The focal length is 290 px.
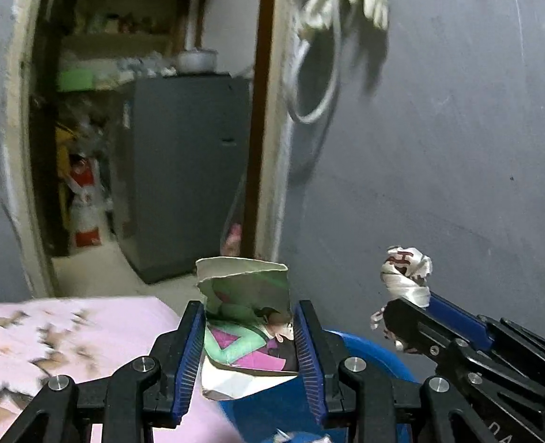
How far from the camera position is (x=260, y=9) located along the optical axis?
0.770 meters

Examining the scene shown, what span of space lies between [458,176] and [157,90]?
0.961 metres

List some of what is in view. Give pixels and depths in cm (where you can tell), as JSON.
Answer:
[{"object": "hose", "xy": [337, 46], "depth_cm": 67.3}, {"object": "wrapper", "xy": [406, 273], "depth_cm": 14.4}, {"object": "grey fridge", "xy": [188, 172], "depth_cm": 109.3}, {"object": "table", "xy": [8, 351]}, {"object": "blue bucket", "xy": [375, 349], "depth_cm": 40.3}, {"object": "open doorway", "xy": [150, 105], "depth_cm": 90.3}]

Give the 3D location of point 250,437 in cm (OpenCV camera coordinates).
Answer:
(-3.2, 40.4, 43.6)

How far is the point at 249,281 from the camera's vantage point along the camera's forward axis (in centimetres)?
10.6

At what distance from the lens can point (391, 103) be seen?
655 mm

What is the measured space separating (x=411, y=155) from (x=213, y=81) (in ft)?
2.600

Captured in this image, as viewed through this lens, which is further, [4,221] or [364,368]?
[4,221]

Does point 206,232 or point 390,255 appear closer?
point 390,255

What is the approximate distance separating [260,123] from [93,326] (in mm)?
765

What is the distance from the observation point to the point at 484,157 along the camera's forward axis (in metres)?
0.489

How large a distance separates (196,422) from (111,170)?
1.386 m

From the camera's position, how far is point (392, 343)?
2.427 feet

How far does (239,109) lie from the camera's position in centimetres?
115.5

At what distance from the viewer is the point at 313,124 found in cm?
87.5

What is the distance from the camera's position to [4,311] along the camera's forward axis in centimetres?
22.8

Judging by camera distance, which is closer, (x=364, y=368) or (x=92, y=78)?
(x=364, y=368)

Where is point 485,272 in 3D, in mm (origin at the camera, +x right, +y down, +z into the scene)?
(478, 106, 513)
